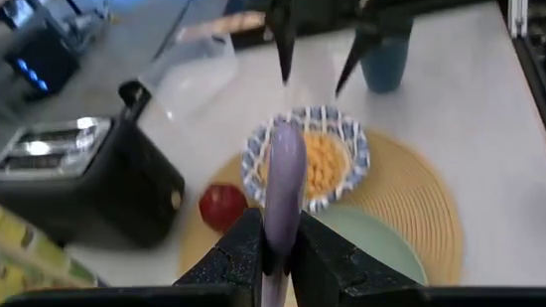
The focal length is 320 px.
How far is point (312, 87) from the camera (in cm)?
60.5
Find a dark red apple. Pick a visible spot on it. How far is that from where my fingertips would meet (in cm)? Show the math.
Where the fingertips would meet: at (276, 223), depth ≈ 11.0 cm
Dark red apple: at (221, 203), depth ≈ 40.9 cm
Forward = object depth - fingertip depth = 40.9 - 11.0 = 29.9 cm
Right of the fingertips ≈ -4.1 cm
Down from the fingertips ≈ 2.6 cm
Straight-line distance = sqrt(forward^2 + right^2 + down^2) = sqrt(29.9^2 + (-4.1)^2 + 2.6^2) = 30.3 cm
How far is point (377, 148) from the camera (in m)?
0.47
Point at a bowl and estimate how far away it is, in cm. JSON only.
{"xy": [324, 119], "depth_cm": 49.4}
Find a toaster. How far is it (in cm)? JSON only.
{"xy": [80, 172], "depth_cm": 37.8}
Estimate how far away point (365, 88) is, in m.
0.56
